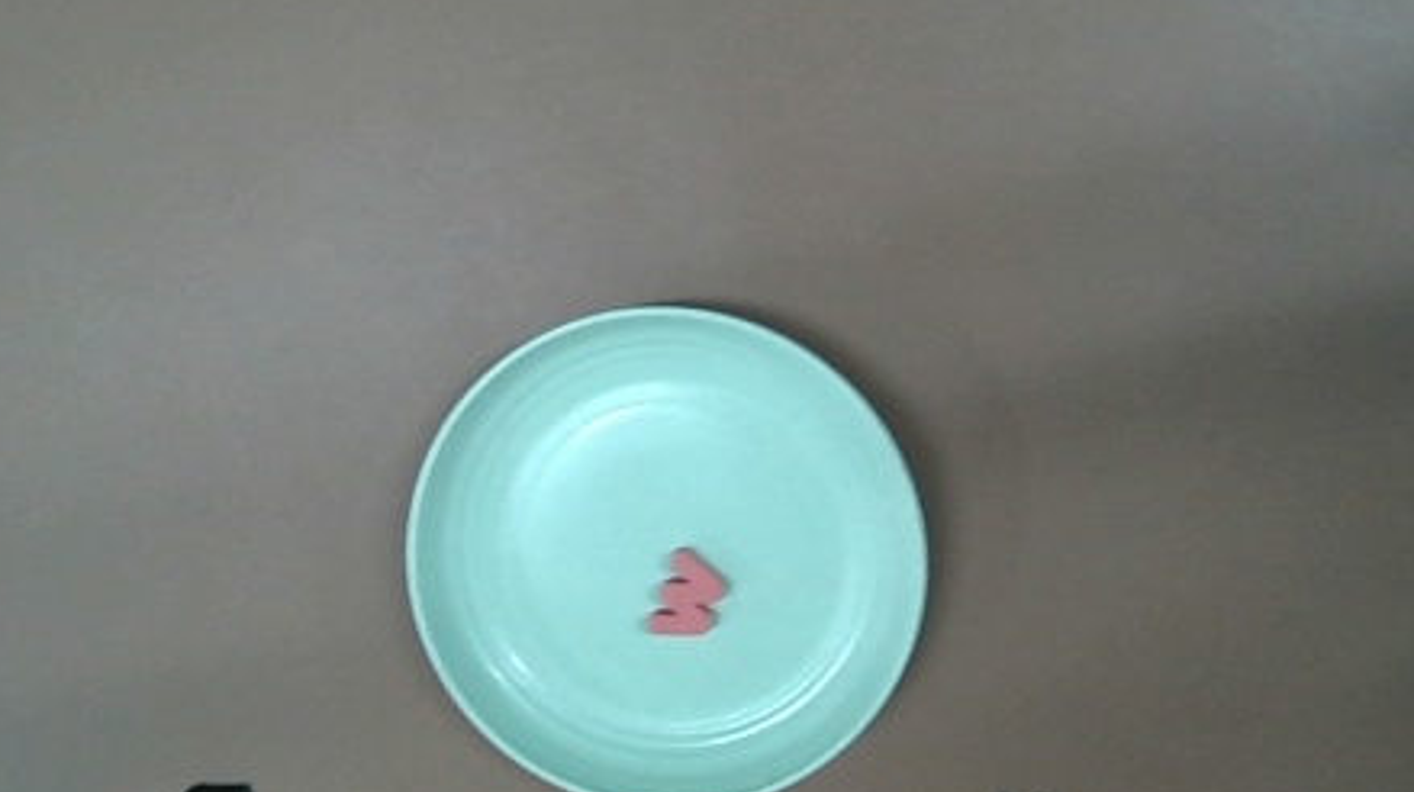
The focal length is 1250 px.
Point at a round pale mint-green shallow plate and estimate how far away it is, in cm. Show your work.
Pixel: (642, 671)
Opposite edges: (407, 558), (926, 558)
Span in pixels = 926 - 407 = 519 px
Physical span ~ 20.0 cm
Distance = focal length * physical span / span in pixels = 1250 * 20.0 / 519 = 48.2 cm
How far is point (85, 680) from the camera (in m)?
0.53
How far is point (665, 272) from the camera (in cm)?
49.1
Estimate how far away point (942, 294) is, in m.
0.48
